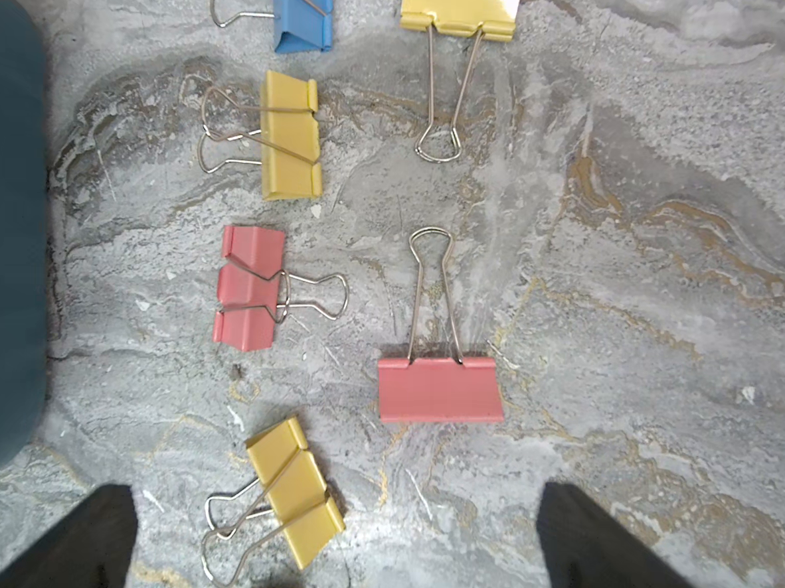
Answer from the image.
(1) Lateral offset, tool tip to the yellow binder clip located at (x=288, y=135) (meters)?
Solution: left 0.025 m
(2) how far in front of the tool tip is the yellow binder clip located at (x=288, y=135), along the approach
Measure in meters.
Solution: ~0.137 m
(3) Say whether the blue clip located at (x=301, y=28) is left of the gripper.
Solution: yes
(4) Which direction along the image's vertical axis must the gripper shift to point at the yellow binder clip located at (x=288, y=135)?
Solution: up
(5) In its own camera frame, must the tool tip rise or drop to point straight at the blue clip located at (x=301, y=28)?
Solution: up
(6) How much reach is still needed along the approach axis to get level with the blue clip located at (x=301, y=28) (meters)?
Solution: ~0.160 m
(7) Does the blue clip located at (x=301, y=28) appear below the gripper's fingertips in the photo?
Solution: no
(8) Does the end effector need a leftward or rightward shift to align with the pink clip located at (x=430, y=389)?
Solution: right
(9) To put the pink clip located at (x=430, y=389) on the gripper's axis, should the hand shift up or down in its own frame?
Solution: down
